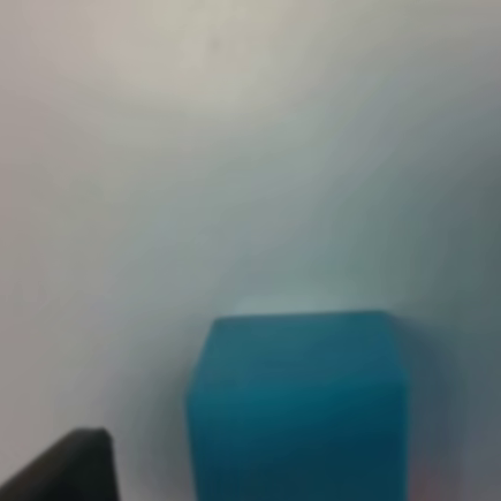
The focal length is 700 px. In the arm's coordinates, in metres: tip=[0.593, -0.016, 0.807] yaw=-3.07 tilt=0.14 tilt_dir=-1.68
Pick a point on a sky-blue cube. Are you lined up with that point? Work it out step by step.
Sky-blue cube: at (296, 438)
Going straight down, the gripper lands at: (341, 451)
Gap right in the picture ≈ -0.008 m
Gap up in the picture ≈ 0.003 m
Picture right, in the arm's axes = (cos(yaw), sin(yaw)) = (cos(-3.07), sin(-3.07)) = (-0.997, -0.072)
Picture up, in the arm's axes = (-sin(yaw), cos(yaw)) = (0.072, -0.997)
Move = gap right * picture right + gap up * picture up = -0.008 * (-0.997, -0.072) + 0.003 * (0.072, -0.997) = (0.008, -0.002) m
New position = tip + move = (0.593, -0.016) + (0.008, -0.002) = (0.601, -0.018) m
Distance to move = sqrt(0.008^2 + (-0.002)^2) = 0.008 m
Lined up (within 0.02 m)? 0.008 < 0.02, so yes
